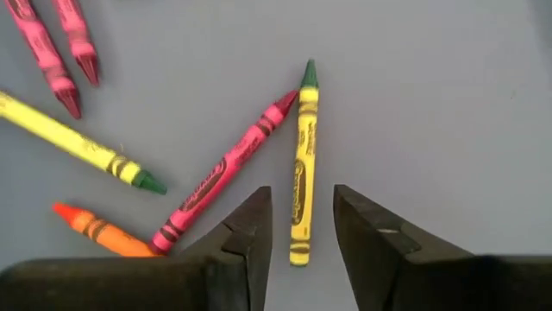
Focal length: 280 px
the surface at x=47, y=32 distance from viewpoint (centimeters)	11.9
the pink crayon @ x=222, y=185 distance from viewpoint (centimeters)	12.1
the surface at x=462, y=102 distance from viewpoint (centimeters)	13.6
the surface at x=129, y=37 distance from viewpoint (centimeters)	12.5
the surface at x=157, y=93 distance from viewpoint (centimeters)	12.5
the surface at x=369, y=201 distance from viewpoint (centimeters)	8.8
